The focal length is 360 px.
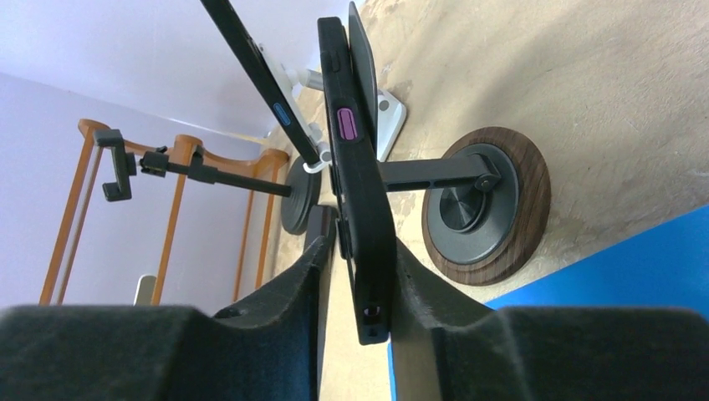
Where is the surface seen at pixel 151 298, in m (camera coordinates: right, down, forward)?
(-0.326, 0.143, 0.560)

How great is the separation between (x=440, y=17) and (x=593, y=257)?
232 mm

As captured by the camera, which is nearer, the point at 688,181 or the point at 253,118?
the point at 688,181

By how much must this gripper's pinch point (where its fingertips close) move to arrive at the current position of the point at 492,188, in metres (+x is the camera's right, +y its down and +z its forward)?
(0.072, -0.025, 0.045)

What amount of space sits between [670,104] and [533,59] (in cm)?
7.9

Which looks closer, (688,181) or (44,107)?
(688,181)

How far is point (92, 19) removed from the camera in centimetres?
53.3

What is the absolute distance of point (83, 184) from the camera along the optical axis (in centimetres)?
53.5

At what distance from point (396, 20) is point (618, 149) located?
0.272 meters

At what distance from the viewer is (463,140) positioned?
0.229m

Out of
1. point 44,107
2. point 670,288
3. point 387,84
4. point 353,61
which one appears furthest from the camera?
point 44,107

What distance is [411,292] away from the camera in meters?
0.087

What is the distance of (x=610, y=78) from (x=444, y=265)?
127 mm

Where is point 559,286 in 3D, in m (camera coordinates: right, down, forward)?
(0.082, 0.033, 0.149)

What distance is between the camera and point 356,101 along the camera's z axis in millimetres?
130

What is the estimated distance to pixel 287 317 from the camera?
2.75 inches

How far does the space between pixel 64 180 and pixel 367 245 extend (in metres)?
0.819

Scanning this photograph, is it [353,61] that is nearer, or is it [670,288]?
[670,288]

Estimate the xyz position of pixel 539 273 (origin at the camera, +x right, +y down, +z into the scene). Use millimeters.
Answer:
(85, 32, 172)

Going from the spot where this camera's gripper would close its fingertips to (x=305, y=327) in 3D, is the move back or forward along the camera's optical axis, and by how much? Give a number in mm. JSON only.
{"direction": "back", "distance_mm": 68}

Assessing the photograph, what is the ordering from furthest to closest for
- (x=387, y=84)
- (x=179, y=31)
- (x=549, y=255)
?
(x=179, y=31) > (x=387, y=84) > (x=549, y=255)

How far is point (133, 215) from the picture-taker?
2.381 ft

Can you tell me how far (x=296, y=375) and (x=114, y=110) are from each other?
34.71 inches

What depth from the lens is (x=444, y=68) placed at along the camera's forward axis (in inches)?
10.75

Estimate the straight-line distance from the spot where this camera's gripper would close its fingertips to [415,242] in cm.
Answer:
12.1

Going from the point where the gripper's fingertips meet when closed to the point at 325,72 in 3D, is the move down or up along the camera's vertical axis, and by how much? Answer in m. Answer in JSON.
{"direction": "up", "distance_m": 0.069}

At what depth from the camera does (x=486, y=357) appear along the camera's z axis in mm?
39
